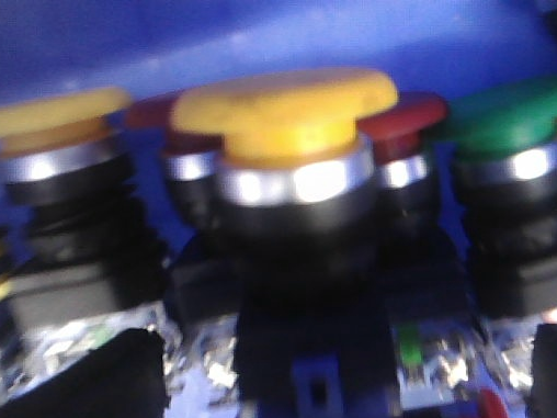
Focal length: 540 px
### Between the red button near (149, 112) and the yellow-capped button near (291, 117), which would max() with key set to pixel x return, the red button near (149, 112) or the yellow-capped button near (291, 117)?
The yellow-capped button

### Suppose a radar at the camera lens pinged once. Would the echo off the red button near (149, 112) arrive after the echo off the yellow-capped button near (291, 117)?
Yes

### A rope from the camera is just long enough to reach the red button near (149, 112). Would it reach the yellow-capped button near (291, 117) too?
Yes

